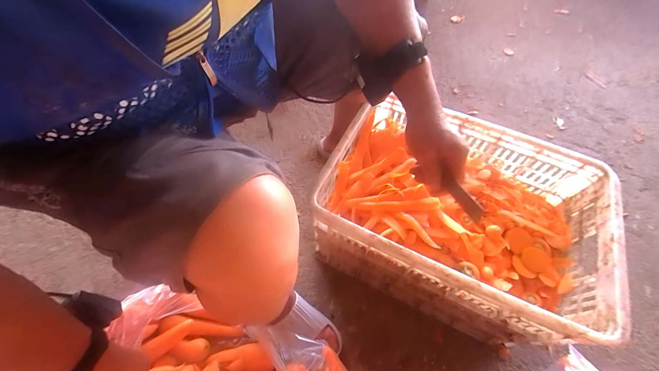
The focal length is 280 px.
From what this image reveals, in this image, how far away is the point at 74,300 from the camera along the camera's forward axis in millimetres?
390

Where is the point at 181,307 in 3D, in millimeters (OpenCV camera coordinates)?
(-322, 264, 607)

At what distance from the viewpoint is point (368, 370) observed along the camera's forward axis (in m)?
0.622

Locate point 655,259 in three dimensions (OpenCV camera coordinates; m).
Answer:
(1.109, 0.253, 0.950)

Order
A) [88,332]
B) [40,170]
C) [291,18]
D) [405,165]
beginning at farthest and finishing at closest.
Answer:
1. [405,165]
2. [291,18]
3. [88,332]
4. [40,170]

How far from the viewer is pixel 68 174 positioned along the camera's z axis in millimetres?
258

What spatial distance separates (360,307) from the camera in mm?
694

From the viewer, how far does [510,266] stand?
1.929ft

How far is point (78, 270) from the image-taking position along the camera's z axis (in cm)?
70.2

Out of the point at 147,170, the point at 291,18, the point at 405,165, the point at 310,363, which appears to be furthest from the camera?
the point at 405,165

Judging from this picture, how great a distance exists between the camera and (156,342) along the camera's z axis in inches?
22.05

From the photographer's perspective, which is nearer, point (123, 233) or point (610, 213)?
point (123, 233)

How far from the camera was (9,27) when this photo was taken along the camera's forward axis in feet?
0.380

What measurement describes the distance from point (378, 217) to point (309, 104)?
0.655 metres

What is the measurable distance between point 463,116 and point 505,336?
0.492 m

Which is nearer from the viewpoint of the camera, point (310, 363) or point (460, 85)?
point (310, 363)

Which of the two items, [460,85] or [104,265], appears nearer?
[104,265]

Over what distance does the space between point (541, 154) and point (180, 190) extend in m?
0.810

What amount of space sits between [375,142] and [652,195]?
1.900 m

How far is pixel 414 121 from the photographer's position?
40.4cm

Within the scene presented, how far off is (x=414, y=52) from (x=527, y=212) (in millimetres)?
548

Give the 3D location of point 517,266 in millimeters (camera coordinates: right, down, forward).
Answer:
(400, 173, 595)

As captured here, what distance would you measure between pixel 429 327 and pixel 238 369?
443 mm
